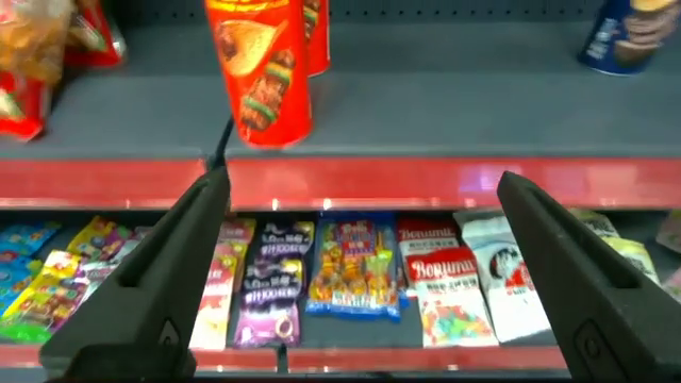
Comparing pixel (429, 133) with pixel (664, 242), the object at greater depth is pixel (664, 242).
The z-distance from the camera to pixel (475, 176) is 0.279 m.
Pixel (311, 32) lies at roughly 0.341 m from the camera.
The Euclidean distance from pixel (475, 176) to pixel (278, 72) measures 0.170 m.
